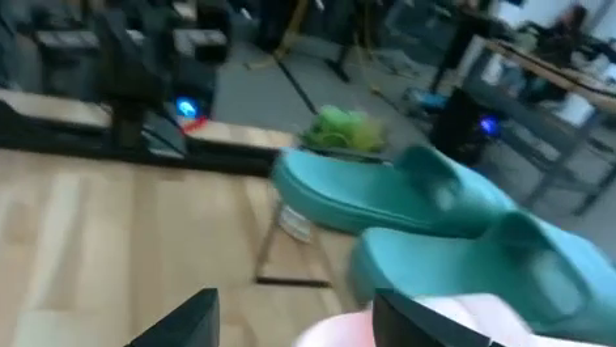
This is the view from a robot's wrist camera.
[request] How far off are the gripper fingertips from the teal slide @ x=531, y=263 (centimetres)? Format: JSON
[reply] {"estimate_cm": 28.2}
